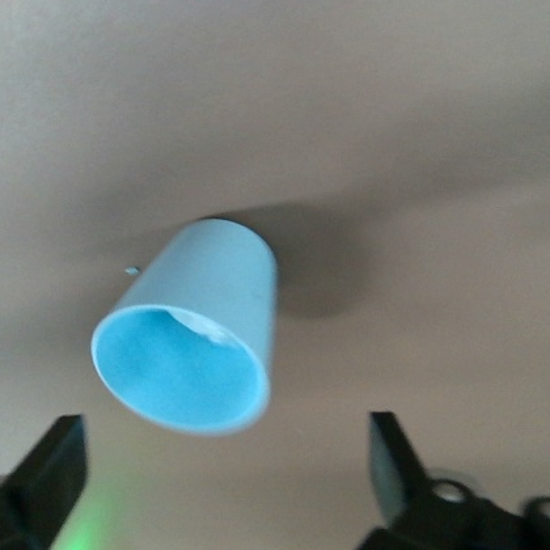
Looking down the gripper's axis, how far ahead of the tips is the cup (cm)? Reply in plain English. Depth-wise, along the approach, the cup lies in front of the fingers by 9.5 cm.
Test item: indicate whether the cup is located left or right of the gripper. Reply in plain English. From the hand's current position, the cup is to the left.
